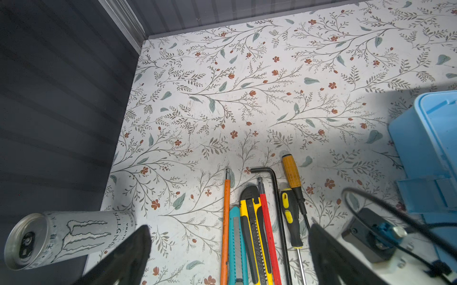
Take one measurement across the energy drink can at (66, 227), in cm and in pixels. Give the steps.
Real span ≈ 5.9 cm
Edges: (62, 211), (74, 257)
Span in pixels = √((74 − 62)² + (257 − 211)²) = 48 px
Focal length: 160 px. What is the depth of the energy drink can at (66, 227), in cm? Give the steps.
Depth = focal length × real span / span in pixels = 160 × 5.9 / 48 = 19.7 cm
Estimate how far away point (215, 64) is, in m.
0.425
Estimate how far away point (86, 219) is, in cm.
22.6
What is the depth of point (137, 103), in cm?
42.2
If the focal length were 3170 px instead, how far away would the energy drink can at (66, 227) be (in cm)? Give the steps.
Depth = focal length × real span / span in pixels = 3170 × 5.9 / 48 = 389.6 cm
